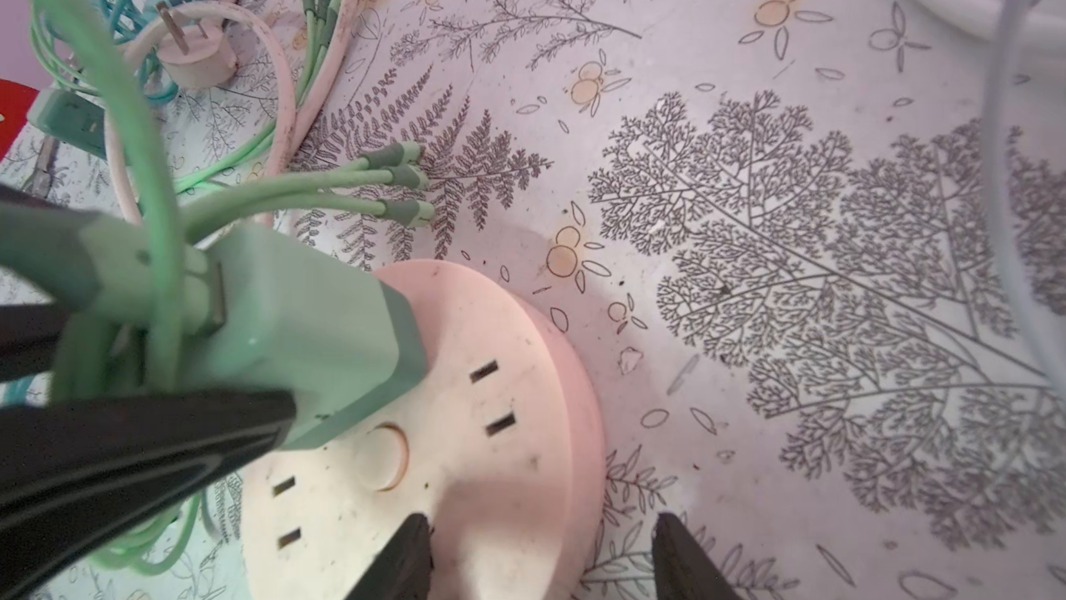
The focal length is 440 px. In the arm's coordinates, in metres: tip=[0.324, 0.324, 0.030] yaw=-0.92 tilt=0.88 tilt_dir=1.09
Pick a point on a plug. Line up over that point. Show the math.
Plug: at (196, 54)
Going straight down, the gripper lands at: (537, 540)
Error right in the picture ≈ -0.217 m
Error up in the picture ≈ 0.218 m
Picture right, in the arm's axes = (cos(yaw), sin(yaw)) = (cos(-0.92), sin(-0.92)) = (0.606, -0.796)
Picture up, in the arm's axes = (-sin(yaw), cos(yaw)) = (0.796, 0.606)
Move = error right · picture right + error up · picture up = -0.217 · (0.606, -0.796) + 0.218 · (0.796, 0.606) = (0.042, 0.305) m
New position = tip + move = (0.324, 0.324) + (0.042, 0.305) = (0.366, 0.629) m
Distance to move = √(0.042² + 0.305²) = 0.308 m
Lined up before moving (within 0.02 m)? 0.308 ≥ 0.02, so no
